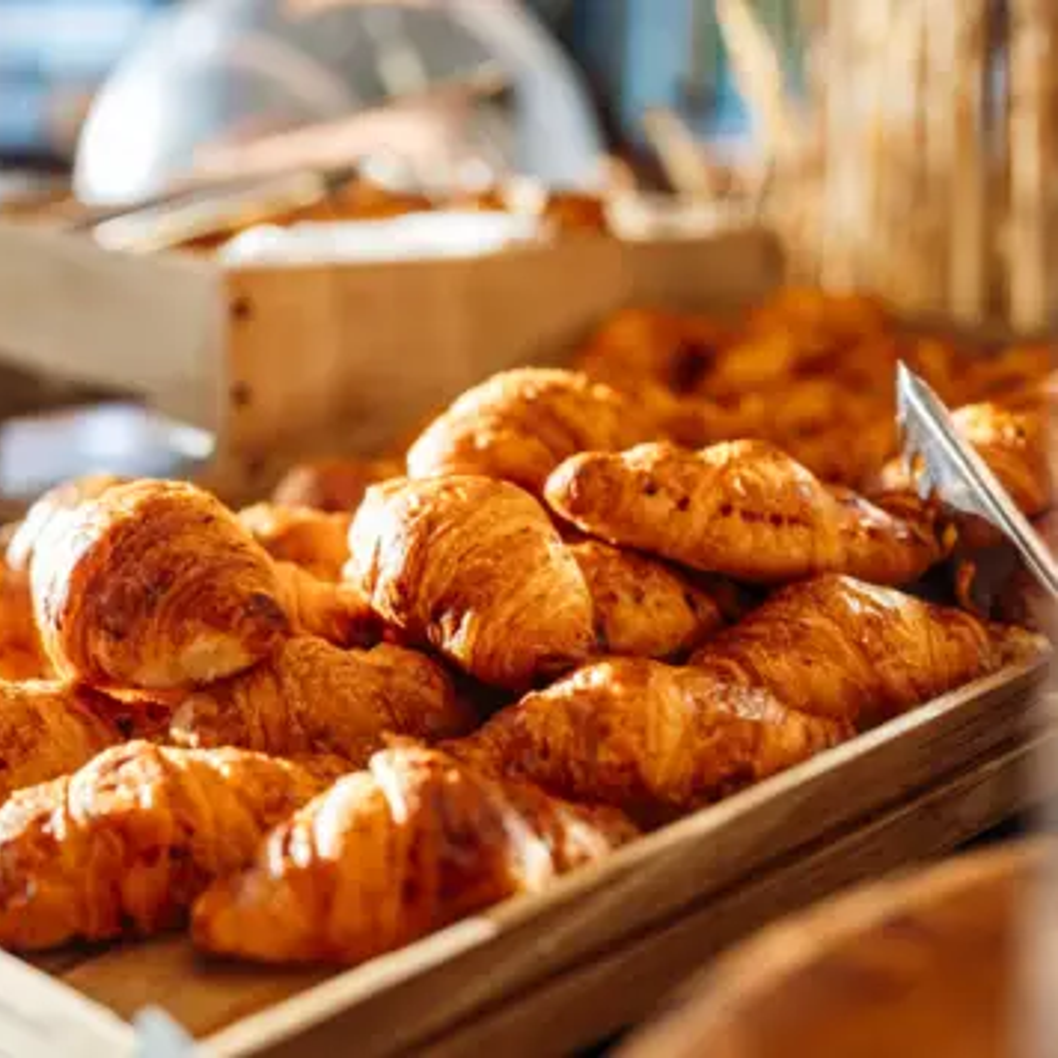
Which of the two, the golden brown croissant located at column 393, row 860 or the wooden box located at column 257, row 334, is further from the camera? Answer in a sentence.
In this photo, of the golden brown croissant located at column 393, row 860 and the wooden box located at column 257, row 334, the more distant one is the wooden box.
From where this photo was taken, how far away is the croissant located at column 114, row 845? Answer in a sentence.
Along the camera's viewing axis, the croissant located at column 114, row 845 is 84.5 cm out.
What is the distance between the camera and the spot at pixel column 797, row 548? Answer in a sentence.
The distance from the camera to the spot at pixel column 797, row 548 is 98.6 cm.
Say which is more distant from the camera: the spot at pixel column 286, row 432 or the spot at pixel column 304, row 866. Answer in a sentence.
Checking the spot at pixel column 286, row 432 against the spot at pixel column 304, row 866, the farther from the camera turns out to be the spot at pixel column 286, row 432.
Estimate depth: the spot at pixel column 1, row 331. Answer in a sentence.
The z-distance from the camera to the spot at pixel column 1, row 331 is 156.9 cm.
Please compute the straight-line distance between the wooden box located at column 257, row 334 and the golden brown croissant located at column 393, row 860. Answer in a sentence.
The vector from the wooden box located at column 257, row 334 to the golden brown croissant located at column 393, row 860 has a length of 59.6 cm.
